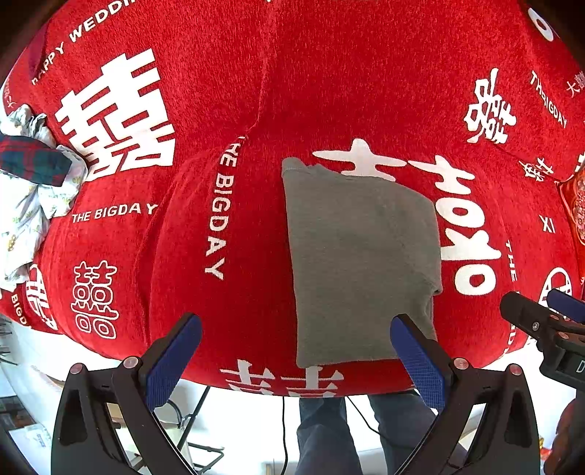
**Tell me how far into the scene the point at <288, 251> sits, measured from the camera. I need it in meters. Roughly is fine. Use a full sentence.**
Relative to the camera, the point at <288, 251> sits at a depth of 0.35m.

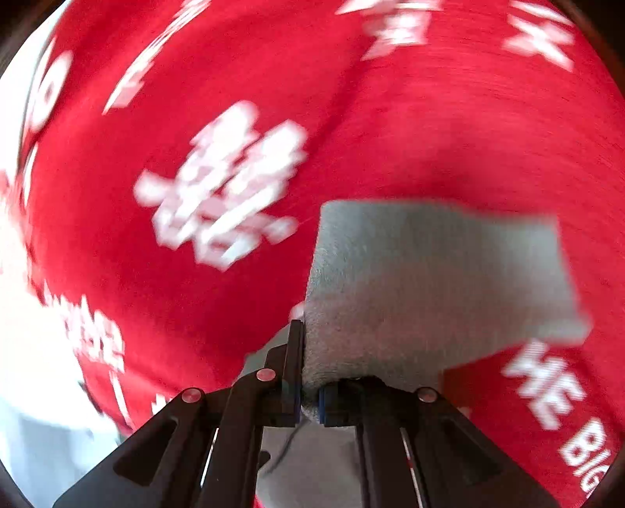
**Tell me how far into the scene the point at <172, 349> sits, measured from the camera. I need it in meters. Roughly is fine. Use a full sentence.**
Relative to the camera, the point at <172, 349> sits at a depth of 0.37m.

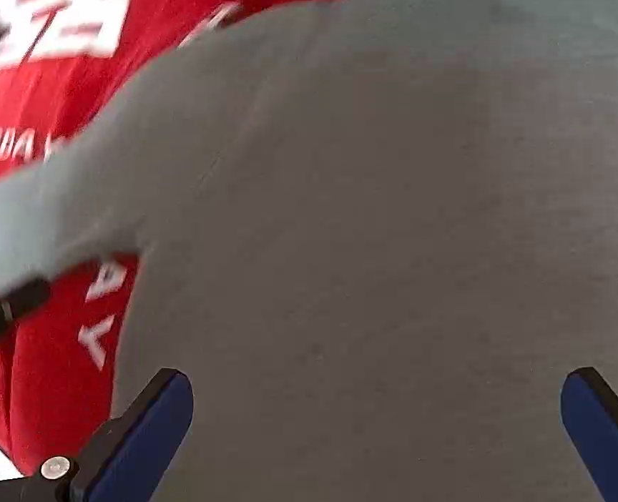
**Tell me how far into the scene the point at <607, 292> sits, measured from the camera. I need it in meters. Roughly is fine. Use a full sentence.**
Relative to the camera, the point at <607, 292> sits at a depth of 0.16m.

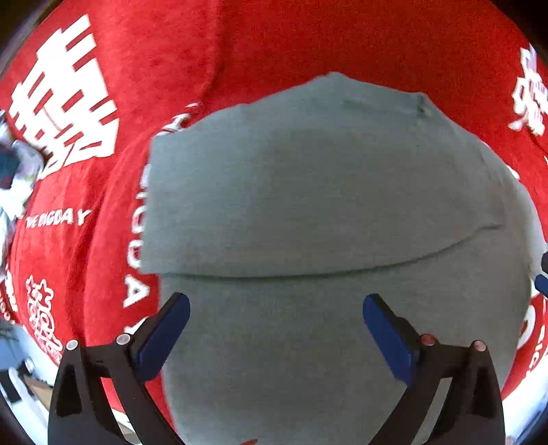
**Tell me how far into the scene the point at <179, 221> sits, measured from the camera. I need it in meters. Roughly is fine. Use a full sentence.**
Relative to the camera, the point at <179, 221> sits at a depth of 0.18m.

